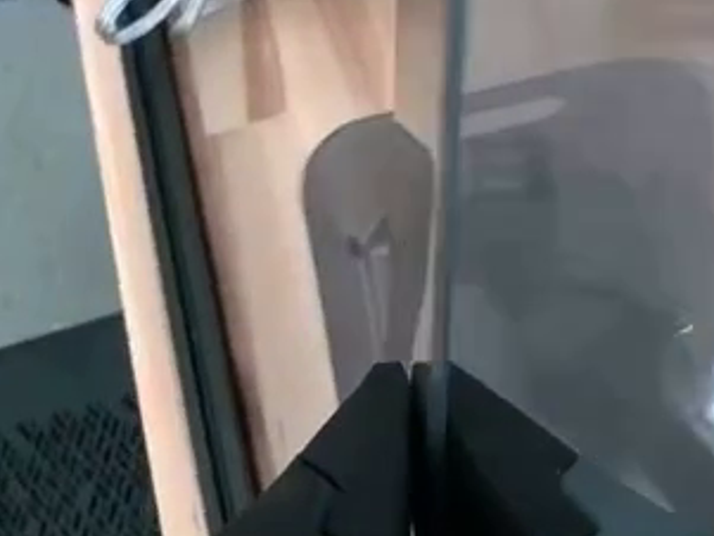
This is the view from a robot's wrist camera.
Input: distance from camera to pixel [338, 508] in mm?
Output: 65 mm
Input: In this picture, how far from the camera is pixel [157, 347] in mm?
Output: 328 mm
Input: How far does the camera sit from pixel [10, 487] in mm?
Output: 591 mm
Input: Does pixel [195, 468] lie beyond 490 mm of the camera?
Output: no
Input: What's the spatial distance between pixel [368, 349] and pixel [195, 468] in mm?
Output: 85 mm
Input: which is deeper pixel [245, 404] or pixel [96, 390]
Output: pixel [96, 390]
